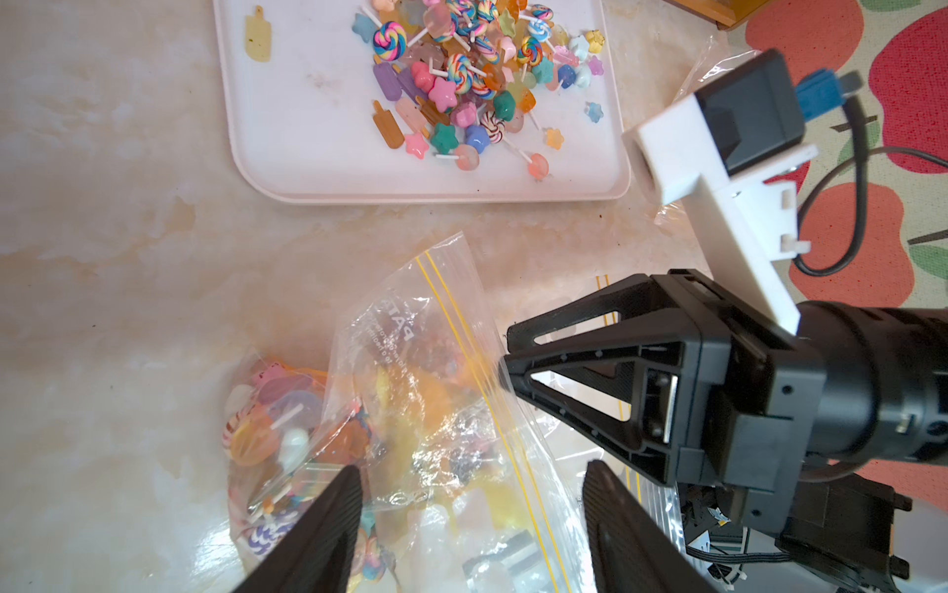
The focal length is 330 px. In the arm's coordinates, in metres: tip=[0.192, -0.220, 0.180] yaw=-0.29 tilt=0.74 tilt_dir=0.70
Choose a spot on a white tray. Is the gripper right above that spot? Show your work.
White tray: pixel (311, 151)
Where the gripper would land: (364, 392)
Gap right in the image ≈ -0.045 m
Gap up in the image ≈ 0.164 m
Image right, in the arm's axes = (cos(yaw), sin(yaw)) = (cos(-0.29), sin(-0.29)) = (0.958, -0.286)
Image up, in the arm's axes = (-sin(yaw), cos(yaw)) = (0.286, 0.958)
Move = gap right × image right + gap up × image up = -0.045 × (0.958, -0.286) + 0.164 × (0.286, 0.958) = (0.004, 0.170) m
Target = tip + move = (0.192, -0.220) + (0.004, 0.170) = (0.196, -0.050) m
Distance to move = √(0.004² + 0.170²) = 0.170 m
Lined up (within 0.02 m)? 0.170 ≥ 0.02, so no
